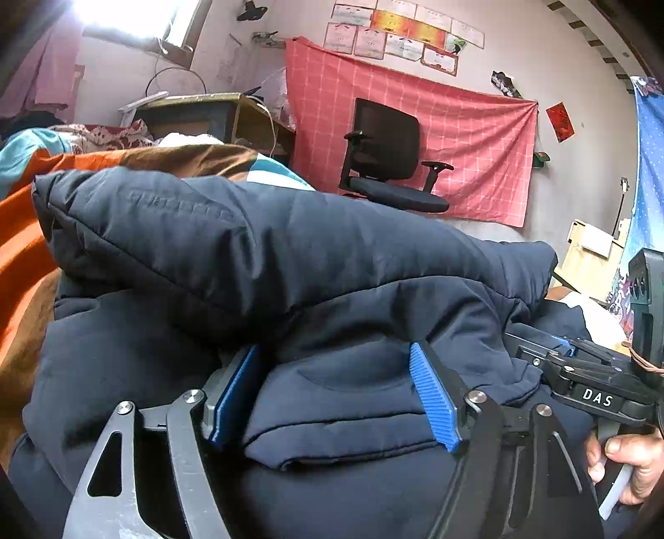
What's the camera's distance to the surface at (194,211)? Maybe 9.4 cm.
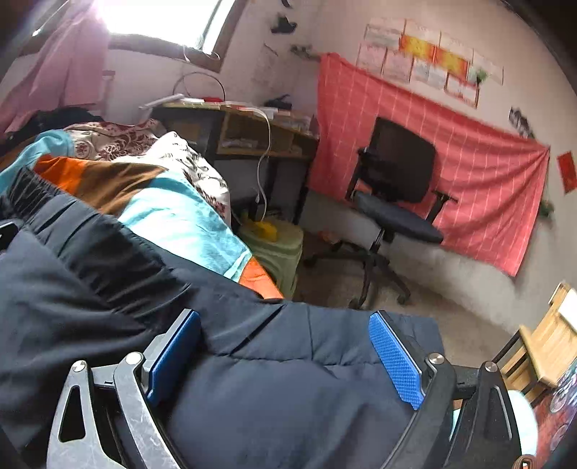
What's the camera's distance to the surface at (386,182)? Maybe 113.8 cm.
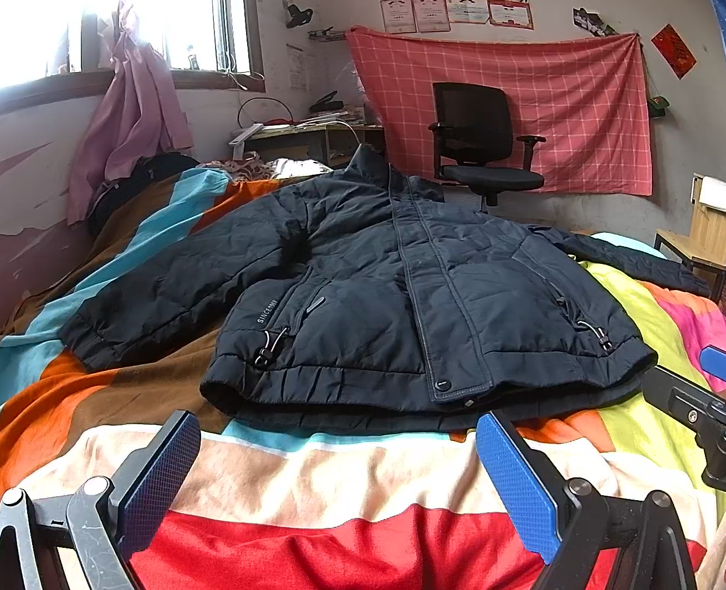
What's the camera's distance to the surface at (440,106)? Maybe 161.6 cm.
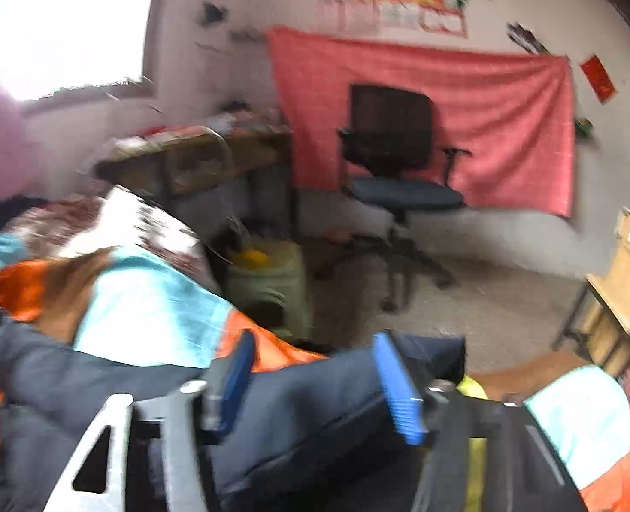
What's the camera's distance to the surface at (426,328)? Maybe 100.3 cm.
